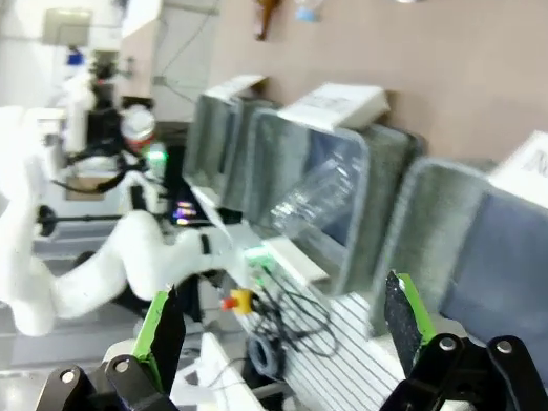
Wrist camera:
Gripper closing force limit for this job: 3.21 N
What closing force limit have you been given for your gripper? 3.21 N
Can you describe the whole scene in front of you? Several grey bins stand in a row next to a brown surface, and one of them holds a clear plastic item. A white robot arm is on the left, near a tangle of dark cables and a yellow box with a red button. My two gripper fingers, black with bright green edges, show at the bottom of the view.
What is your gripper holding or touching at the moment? Nothing; it's open and empty.
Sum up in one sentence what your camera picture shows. It shows a robot workspace with a row of grey bins, a white robot arm on the left and a black and green gripper in the foreground.
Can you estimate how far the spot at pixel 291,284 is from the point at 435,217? 60.3 cm
